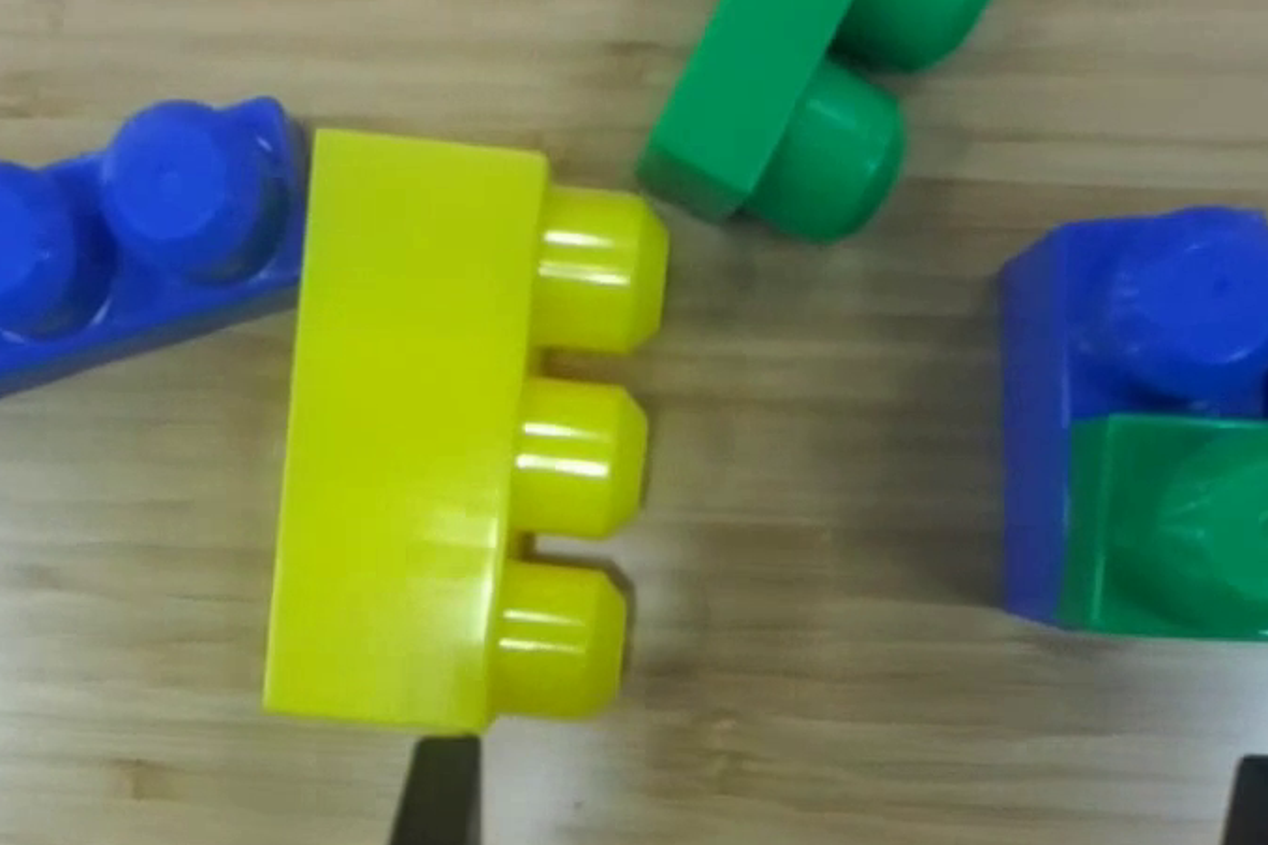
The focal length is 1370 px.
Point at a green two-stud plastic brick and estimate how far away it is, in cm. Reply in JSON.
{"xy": [777, 143], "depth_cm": 21.4}
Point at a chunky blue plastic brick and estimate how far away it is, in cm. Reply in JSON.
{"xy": [86, 260], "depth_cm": 22.4}
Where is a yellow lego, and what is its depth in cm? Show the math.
Location: (477, 264)
Edge pixels: (288, 420), (641, 458)
Size in the image = √((641 − 288)² + (458 − 420)²) = 355 px
Physical size ≈ 5.8 cm
Depth = focal length × physical size ÷ size in the image = 1370 × 5.8 ÷ 355 = 22.4 cm
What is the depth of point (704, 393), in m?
0.250
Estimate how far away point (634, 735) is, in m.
0.258
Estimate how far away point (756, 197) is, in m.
0.225
